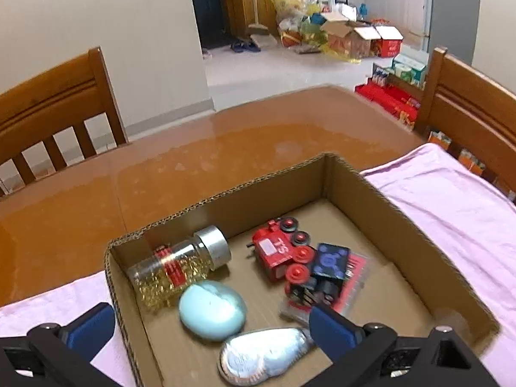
To reach the open cardboard box at (x=404, y=218), which way would the red toy train need to slide across the image, right or left? Return JSON.
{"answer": "right"}

If the robot picked up the light-blue egg-shaped toy, which horizontal direction would it need to carry it to reach the open cardboard box at (x=404, y=218)? Return JSON.
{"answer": "right"}

camera frame: the location of the silver tape dispenser at (x=265, y=356) relative to the red toy train at (x=280, y=250), as left/right, up/down, forward/back distances? Measure in mm. Use signs: + is right and up and forward. Return JSON.
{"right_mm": -20, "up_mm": -79, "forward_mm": -50}

Looking at the gripper camera image, is the light-blue egg-shaped toy wider than 100 millimeters? Return JSON.
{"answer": false}

To get to the open cardboard box at (x=404, y=218), does the silver tape dispenser need to travel up or down in the frame? Return JSON.
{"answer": "up"}

Looking at the picture, is the light-blue egg-shaped toy down or up from the red toy train? Just say which. Return JSON.
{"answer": "down"}

